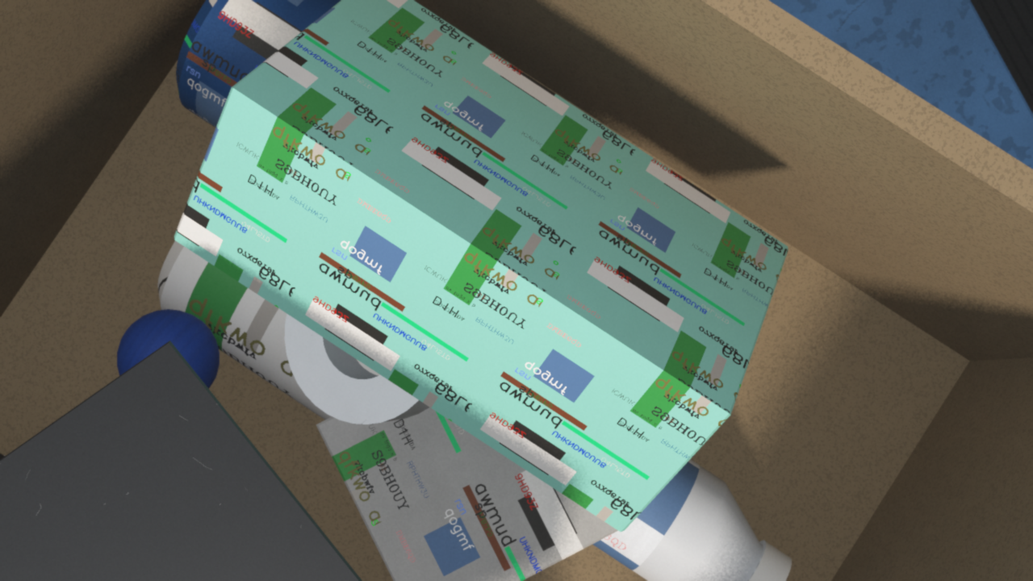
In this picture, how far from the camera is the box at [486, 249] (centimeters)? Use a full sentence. From the viewpoint of this photo, the box at [486, 249] is 36.4 cm away.
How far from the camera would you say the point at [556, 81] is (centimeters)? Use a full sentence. The range from the camera to the point at [556, 81] is 56.6 cm.
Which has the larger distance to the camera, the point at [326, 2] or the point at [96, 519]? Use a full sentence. Of the two, the point at [326, 2] and the point at [96, 519], the farther is the point at [326, 2].
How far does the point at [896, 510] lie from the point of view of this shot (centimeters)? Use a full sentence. From the viewpoint of this photo, the point at [896, 510] is 54.9 cm away.
